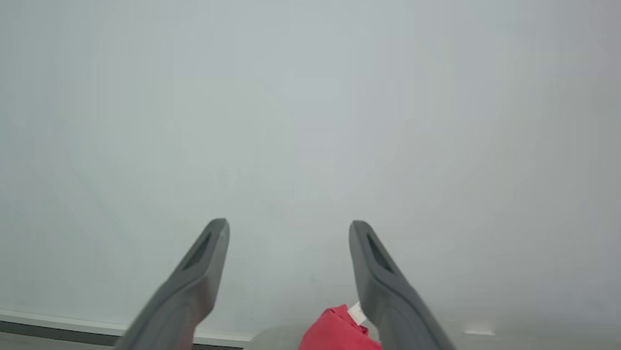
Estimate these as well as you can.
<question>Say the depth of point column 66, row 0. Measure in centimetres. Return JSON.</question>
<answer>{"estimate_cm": 50.7}</answer>
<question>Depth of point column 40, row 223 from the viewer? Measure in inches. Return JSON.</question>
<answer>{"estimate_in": 24.0}</answer>
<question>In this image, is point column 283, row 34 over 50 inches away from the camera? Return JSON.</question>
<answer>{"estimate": false}</answer>
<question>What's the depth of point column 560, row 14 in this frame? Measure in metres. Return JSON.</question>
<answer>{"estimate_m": 0.544}</answer>
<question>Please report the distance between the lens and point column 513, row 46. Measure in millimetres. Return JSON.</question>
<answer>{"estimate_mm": 556}</answer>
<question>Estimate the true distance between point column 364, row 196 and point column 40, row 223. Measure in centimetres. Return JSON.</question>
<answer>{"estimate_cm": 68.6}</answer>
